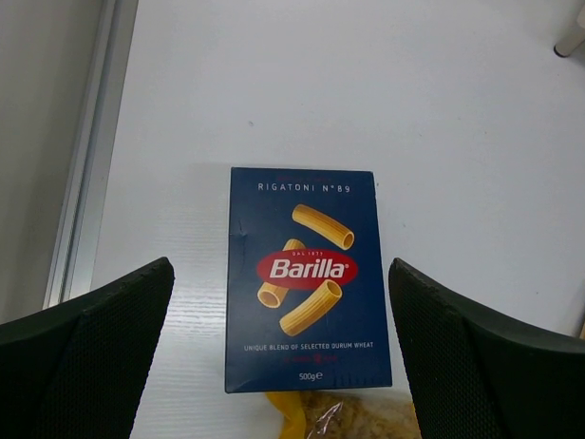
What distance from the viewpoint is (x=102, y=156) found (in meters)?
0.41

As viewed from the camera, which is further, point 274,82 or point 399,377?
point 274,82

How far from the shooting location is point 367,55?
0.50 m

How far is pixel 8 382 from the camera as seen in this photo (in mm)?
64

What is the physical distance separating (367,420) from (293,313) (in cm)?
11.9

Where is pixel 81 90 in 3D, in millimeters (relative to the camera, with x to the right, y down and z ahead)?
(-254, -154, 445)

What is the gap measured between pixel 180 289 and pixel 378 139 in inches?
11.38

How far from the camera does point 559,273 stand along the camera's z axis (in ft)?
1.42

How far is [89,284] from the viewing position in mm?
367

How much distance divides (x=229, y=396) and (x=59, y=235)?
0.24m

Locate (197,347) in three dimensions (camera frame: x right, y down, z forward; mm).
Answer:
(-93, 124, 360)

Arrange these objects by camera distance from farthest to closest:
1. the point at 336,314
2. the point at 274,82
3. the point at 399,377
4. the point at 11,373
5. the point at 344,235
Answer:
1. the point at 274,82
2. the point at 399,377
3. the point at 344,235
4. the point at 336,314
5. the point at 11,373

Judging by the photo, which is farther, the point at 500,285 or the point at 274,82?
the point at 274,82

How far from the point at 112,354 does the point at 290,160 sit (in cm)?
35.6

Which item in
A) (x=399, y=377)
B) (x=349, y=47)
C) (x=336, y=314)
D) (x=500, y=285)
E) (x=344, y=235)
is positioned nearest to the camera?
(x=336, y=314)

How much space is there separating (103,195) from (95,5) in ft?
0.91

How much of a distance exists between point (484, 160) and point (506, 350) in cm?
46.6

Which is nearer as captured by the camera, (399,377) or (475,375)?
(475,375)

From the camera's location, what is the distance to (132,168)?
409 millimetres

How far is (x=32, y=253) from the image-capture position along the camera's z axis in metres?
0.37

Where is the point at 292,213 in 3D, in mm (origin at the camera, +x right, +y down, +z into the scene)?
(0, -5, 334)

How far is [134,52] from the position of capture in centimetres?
45.5

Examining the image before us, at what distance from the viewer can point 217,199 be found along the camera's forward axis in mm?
410
